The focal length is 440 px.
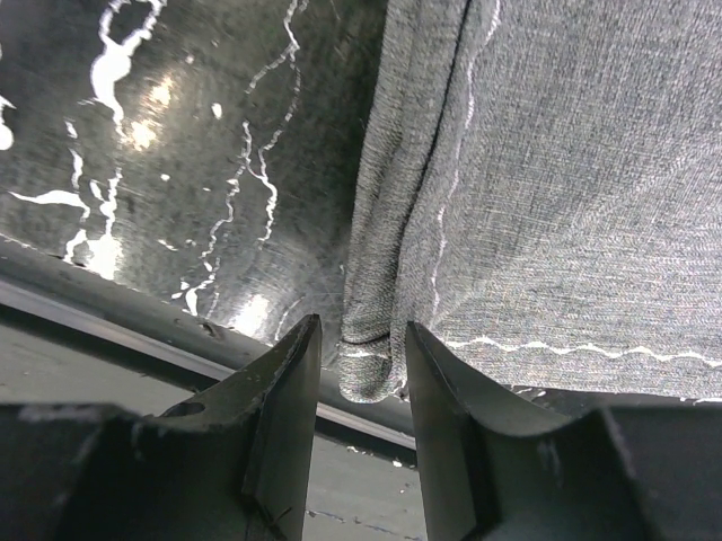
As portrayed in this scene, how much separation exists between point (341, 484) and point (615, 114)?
0.724 ft

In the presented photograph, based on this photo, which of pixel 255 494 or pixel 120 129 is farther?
pixel 120 129

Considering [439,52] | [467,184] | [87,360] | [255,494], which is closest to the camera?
[255,494]

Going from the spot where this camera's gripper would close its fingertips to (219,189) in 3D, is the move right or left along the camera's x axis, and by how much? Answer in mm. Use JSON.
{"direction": "left", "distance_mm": 48}

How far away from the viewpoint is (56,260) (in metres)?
0.165

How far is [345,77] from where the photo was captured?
0.130m

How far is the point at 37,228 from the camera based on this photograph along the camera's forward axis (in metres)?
0.156

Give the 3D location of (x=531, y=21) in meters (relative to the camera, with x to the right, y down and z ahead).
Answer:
(0.044, -0.067, 0.115)

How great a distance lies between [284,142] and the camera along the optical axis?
0.141 meters

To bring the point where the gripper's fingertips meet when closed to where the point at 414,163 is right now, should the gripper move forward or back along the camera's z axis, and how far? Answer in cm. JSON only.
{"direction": "back", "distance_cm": 2.3}

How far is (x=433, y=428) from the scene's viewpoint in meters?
0.093

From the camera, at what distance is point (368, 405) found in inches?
8.56

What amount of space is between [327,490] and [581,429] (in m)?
0.243

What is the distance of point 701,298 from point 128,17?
0.712ft

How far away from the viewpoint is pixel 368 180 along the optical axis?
132 mm

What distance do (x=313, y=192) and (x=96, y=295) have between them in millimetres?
101

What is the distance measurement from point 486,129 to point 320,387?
13.6 cm

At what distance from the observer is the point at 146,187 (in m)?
0.148

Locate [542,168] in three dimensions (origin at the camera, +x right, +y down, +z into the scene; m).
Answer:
(0.054, -0.033, 0.135)

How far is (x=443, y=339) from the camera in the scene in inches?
6.82

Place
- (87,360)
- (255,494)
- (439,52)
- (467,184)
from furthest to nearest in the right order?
(87,360)
(467,184)
(439,52)
(255,494)

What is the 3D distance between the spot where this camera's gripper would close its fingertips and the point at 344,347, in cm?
1.2

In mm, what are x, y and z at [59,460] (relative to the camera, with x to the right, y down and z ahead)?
(-22, 13, 31)

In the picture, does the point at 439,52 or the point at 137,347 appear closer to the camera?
the point at 439,52

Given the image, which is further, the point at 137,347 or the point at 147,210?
the point at 137,347

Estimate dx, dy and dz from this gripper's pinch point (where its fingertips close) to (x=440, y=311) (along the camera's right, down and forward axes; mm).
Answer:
(29, -6, 13)

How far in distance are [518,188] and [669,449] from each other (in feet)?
0.385
